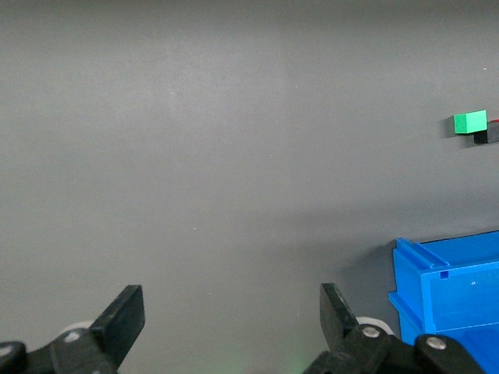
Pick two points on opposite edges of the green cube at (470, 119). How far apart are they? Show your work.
True span: about 3.4 cm
Endpoints: (469, 113), (472, 132)
Span in pixels = sqrt((472 - 469)^2 + (132 - 113)^2) = 19 px
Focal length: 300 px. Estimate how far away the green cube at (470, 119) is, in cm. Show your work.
Depth = focal length * true span / span in pixels = 300 * 3.4 / 19 = 53.7 cm
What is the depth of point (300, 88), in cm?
55.5
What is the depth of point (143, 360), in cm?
67.0
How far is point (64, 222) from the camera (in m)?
0.614
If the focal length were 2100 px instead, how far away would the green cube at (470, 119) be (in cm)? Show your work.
Depth = focal length * true span / span in pixels = 2100 * 3.4 / 19 = 375.8 cm
